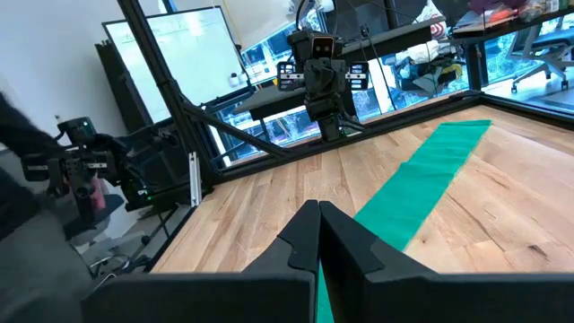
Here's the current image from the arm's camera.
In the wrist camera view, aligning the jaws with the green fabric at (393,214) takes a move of 13.3 cm right and 16.0 cm down.
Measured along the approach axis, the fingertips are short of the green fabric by 26.5 cm.
